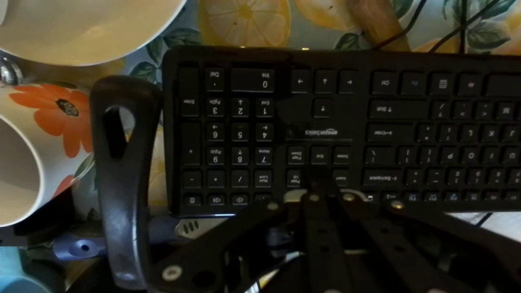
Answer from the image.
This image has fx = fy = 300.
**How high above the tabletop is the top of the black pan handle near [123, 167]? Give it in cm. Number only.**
11.3

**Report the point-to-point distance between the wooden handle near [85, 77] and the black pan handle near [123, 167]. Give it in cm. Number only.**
13.9

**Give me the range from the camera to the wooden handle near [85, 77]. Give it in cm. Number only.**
25.4

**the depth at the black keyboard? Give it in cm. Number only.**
23.5

